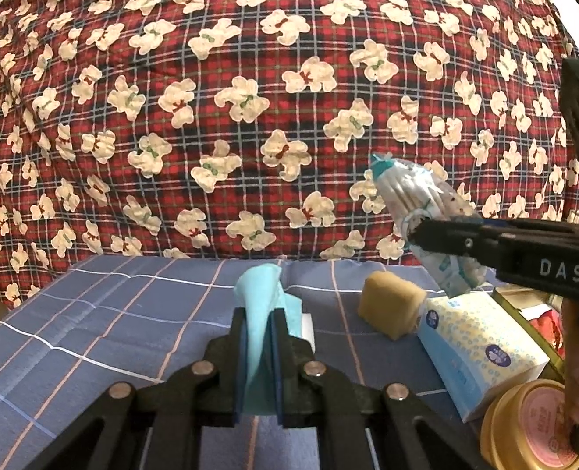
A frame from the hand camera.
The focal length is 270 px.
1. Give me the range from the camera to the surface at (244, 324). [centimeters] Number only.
10.2
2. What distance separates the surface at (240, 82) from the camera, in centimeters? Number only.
33.7
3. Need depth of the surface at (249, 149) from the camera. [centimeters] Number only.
37.0
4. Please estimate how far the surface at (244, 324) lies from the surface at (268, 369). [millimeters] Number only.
21
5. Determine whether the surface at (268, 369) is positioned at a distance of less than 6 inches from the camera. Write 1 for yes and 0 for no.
1
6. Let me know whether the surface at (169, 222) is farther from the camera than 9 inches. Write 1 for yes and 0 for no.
1
